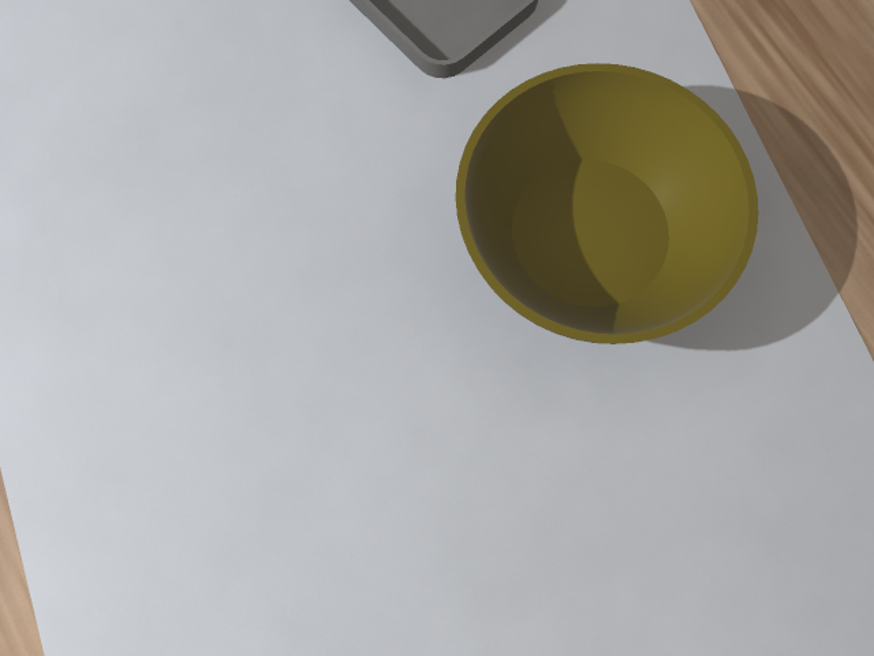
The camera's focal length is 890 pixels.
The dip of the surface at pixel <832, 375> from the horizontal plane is 0°.
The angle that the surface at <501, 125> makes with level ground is 69°.
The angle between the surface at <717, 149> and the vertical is 20°.
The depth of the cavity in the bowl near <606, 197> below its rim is 33 mm.
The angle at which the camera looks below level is 74°.
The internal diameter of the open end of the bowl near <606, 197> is 100 mm.
